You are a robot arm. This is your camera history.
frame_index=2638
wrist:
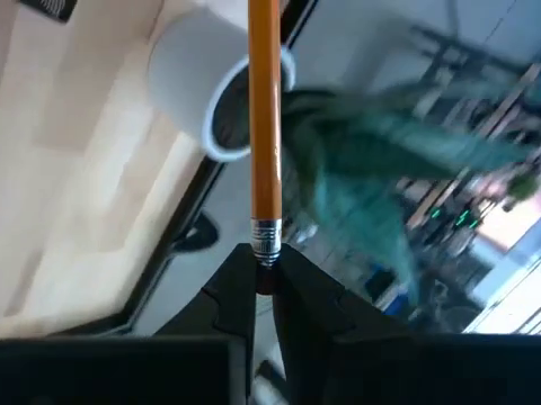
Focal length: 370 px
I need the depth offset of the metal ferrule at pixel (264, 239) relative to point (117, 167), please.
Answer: -0.216 m
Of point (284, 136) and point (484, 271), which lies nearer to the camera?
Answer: point (284, 136)
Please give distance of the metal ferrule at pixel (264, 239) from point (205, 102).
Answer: 0.175 m
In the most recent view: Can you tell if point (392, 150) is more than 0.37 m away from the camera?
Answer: no
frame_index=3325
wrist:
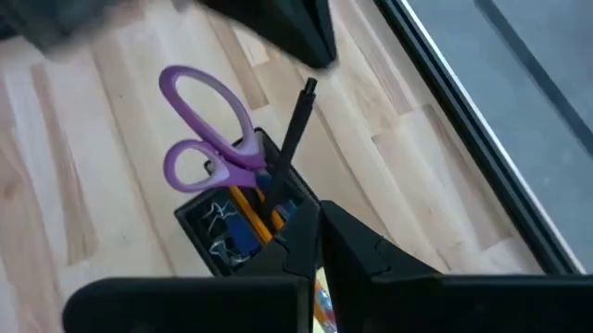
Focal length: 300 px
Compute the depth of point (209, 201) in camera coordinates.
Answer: 0.306 m
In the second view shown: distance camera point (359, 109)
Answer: 0.352 m
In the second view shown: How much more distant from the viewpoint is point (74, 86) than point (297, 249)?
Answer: 0.274 m
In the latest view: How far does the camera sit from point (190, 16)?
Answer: 0.374 m
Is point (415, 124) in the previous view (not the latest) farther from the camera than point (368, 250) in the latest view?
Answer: yes
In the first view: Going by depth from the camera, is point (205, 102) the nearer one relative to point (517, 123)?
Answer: yes
